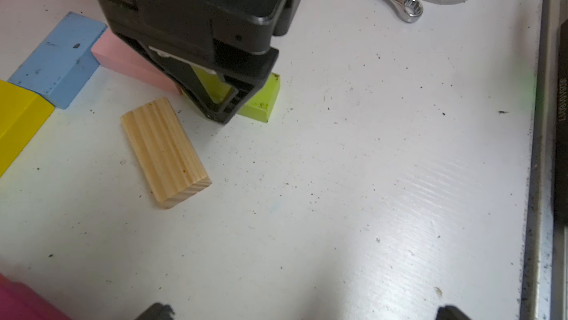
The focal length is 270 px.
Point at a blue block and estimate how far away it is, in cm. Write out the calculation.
Position in the image: (59, 66)
Edge pixels: (37, 93), (93, 20)
Apparent span = sqrt((93 - 37)^2 + (93 - 20)^2) = 92 px
True span: about 5.8 cm
Depth = focal length * true span / apparent span = 270 * 5.8 / 92 = 17.0 cm
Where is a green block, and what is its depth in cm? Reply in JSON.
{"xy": [259, 107], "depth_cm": 17.6}
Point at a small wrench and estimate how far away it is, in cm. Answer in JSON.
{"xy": [408, 7], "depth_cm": 23.7}
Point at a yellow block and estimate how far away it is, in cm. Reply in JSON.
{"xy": [7, 130], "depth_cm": 15.2}
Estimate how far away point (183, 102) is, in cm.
18.5
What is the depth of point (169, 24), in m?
0.094
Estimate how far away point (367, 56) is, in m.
0.217
